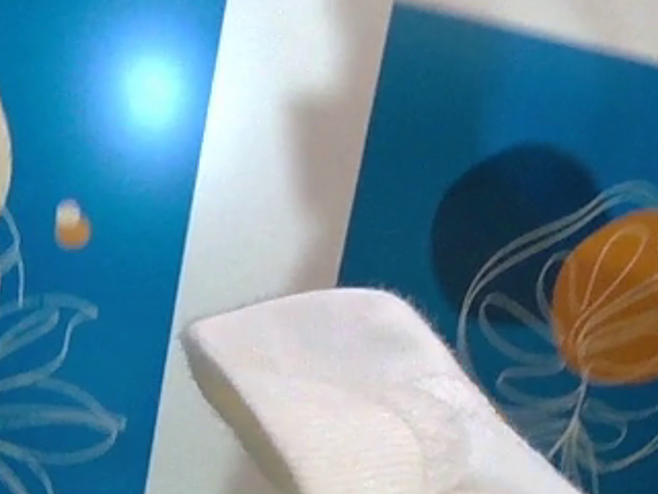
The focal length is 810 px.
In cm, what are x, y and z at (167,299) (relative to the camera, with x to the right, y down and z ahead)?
(-12.5, 4.1, 64.9)

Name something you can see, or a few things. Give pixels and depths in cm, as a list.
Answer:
- t-shirt (397, 447): 8.1 cm

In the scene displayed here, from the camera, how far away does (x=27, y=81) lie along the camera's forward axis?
0.603m

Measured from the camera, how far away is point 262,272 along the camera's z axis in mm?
652

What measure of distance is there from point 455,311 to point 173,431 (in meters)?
0.252

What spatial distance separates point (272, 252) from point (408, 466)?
573 mm

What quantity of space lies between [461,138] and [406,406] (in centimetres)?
57.4

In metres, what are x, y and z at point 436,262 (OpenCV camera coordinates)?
(0.090, 0.013, 0.666)

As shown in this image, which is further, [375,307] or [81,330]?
[81,330]

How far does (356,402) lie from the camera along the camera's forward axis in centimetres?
8.6

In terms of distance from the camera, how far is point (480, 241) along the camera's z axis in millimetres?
666

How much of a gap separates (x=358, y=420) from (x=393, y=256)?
0.581m

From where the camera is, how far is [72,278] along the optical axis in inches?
25.09

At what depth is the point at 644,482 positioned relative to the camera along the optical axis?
2.408 feet

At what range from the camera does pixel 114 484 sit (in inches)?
26.71

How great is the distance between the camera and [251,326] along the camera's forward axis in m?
0.094

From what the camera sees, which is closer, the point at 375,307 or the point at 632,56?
the point at 375,307

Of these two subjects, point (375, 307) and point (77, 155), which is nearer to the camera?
point (375, 307)
